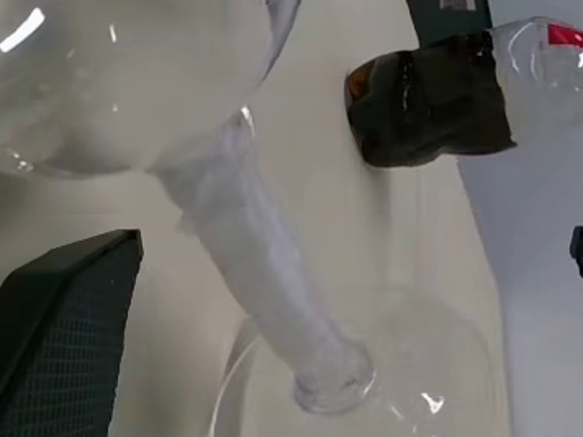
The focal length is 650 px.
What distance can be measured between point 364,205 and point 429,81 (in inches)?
2.85

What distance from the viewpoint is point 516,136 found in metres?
0.327

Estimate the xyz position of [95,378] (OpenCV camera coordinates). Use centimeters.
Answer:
(-2.4, 2.0, 8.1)

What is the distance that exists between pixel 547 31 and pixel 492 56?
2.9 cm

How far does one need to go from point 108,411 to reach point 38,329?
0.078 feet

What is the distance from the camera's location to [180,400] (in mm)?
152

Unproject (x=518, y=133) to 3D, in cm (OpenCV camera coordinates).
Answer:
(11.6, -4.4, 32.4)

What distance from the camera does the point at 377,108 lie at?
328 mm

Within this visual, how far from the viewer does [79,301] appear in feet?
0.251

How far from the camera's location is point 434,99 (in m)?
0.321

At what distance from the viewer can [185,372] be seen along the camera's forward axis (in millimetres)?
154

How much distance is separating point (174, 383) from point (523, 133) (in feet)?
0.790

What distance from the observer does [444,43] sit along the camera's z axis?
1.053 feet

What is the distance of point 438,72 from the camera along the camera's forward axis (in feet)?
1.042
